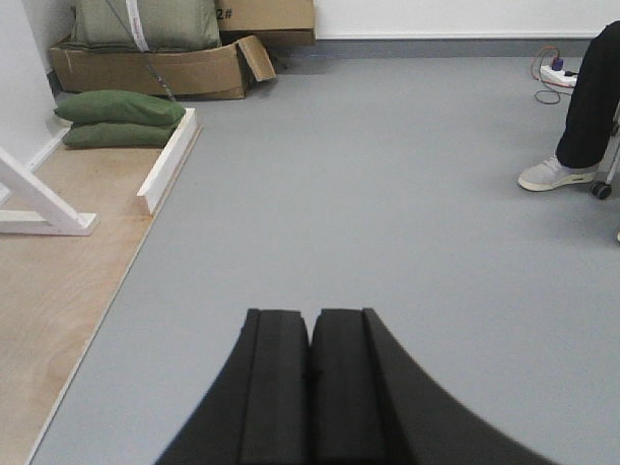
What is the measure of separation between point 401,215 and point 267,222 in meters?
0.45

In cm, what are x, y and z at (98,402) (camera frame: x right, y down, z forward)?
(-47.2, 38.0, 115.6)

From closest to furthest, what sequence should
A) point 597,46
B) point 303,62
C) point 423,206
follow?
point 597,46 → point 423,206 → point 303,62

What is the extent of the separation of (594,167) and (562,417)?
98.2 centimetres

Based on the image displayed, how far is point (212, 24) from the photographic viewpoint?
89.40 inches

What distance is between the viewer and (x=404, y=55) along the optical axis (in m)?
2.81

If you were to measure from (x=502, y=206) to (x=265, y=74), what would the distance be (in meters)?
1.34

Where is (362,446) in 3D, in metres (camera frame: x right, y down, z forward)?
(0.010, 0.041, 0.100)

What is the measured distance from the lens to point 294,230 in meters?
1.62

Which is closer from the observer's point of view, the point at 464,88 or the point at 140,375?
the point at 140,375

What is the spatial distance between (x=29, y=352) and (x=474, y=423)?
138.1 cm

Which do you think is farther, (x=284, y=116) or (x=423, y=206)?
(x=284, y=116)

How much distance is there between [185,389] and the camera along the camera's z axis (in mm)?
1178

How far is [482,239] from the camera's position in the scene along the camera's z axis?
1575 mm

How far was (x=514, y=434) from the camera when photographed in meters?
1.08

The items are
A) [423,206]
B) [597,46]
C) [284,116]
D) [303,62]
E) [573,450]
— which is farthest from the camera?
[303,62]

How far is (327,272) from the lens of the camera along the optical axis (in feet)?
4.82

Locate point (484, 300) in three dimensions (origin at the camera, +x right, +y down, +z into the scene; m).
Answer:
(0.471, 0.182, 1.376)

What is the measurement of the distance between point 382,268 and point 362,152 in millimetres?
679

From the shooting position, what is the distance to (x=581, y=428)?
1080 mm

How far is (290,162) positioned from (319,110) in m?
0.49

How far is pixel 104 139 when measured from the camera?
2.01 m

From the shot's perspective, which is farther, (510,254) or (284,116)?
(284,116)
